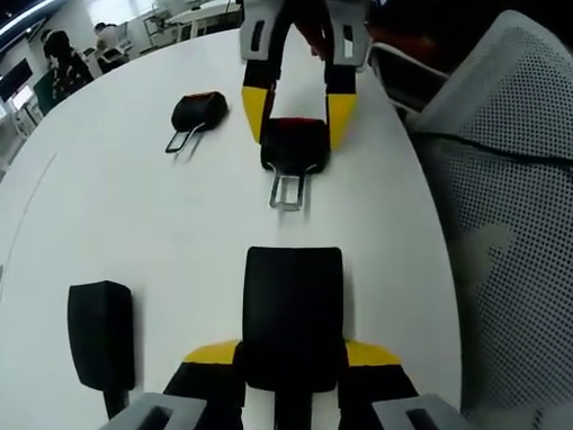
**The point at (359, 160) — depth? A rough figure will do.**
177 mm

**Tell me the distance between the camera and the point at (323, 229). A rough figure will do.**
149 mm

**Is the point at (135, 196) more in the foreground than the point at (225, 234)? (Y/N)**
N

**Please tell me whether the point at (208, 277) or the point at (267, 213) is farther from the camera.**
the point at (267, 213)

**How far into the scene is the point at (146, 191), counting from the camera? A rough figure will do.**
180 mm

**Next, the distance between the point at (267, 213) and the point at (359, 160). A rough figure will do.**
84 mm

